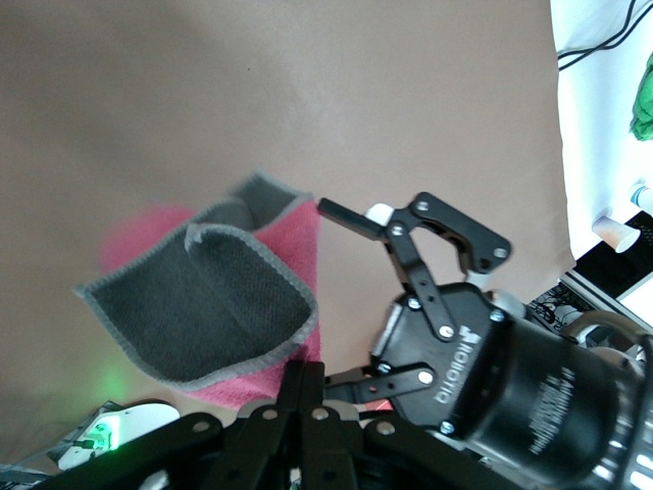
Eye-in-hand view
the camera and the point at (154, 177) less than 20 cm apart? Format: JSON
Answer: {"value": false}
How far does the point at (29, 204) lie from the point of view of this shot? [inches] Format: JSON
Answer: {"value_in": 17.8}
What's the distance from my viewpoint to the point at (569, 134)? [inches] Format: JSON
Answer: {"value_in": 30.8}
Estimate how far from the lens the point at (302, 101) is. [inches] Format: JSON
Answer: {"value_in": 20.4}
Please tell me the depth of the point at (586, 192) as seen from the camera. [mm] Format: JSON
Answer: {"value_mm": 932}
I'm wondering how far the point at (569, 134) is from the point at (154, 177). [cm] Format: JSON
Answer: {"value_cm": 76.9}
